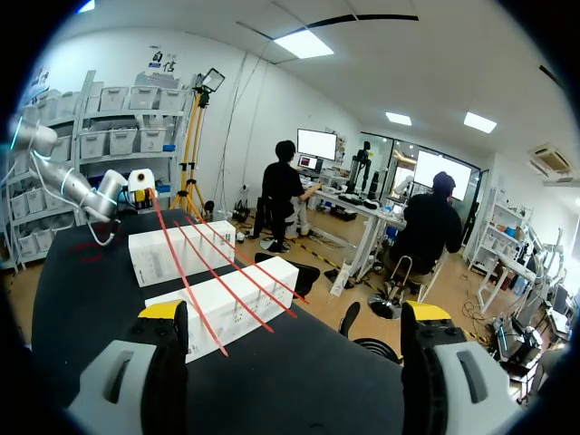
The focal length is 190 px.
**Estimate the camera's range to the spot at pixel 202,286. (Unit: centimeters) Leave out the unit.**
26.2

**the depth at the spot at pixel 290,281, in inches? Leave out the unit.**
13.9

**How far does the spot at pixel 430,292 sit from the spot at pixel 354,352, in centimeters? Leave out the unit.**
223.0

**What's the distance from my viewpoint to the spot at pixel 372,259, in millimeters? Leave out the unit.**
2150

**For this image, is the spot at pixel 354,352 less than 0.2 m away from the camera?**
no

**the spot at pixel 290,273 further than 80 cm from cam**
no

